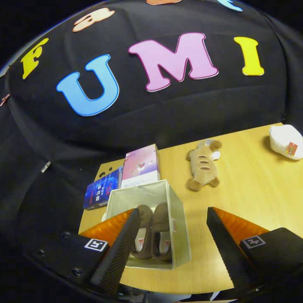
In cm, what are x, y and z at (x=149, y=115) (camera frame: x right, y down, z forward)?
(-1.6, -21.0, 69.1)

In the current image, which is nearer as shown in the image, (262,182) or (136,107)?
(262,182)

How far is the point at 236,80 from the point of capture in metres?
0.517

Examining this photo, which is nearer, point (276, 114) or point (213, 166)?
point (213, 166)

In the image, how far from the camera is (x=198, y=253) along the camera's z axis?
0.284 m

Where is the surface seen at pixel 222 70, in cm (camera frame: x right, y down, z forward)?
(31.6, -46.1, 49.4)

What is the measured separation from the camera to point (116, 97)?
2.046 ft

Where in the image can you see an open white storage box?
(180, 218)

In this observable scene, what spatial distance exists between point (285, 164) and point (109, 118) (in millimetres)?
888

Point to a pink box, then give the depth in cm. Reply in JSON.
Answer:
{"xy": [141, 165], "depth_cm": 57.6}

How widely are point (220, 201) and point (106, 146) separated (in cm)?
74.3

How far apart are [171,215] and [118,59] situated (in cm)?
71.3

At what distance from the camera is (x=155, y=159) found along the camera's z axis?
1.860 feet

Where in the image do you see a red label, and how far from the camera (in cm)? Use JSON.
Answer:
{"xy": [292, 149], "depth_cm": 29.7}

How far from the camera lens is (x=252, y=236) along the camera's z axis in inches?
2.45

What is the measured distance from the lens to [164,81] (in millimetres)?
563

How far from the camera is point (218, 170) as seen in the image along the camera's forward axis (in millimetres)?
508

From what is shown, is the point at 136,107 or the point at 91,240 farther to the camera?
the point at 136,107

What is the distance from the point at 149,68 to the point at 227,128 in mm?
570

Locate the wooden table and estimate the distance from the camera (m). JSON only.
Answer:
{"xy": [271, 197], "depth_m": 0.305}

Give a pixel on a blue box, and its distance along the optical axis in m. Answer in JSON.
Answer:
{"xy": [102, 190], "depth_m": 0.619}

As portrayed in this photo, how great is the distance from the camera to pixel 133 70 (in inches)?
20.75

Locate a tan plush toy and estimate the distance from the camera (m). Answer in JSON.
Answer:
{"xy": [203, 165], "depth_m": 0.480}
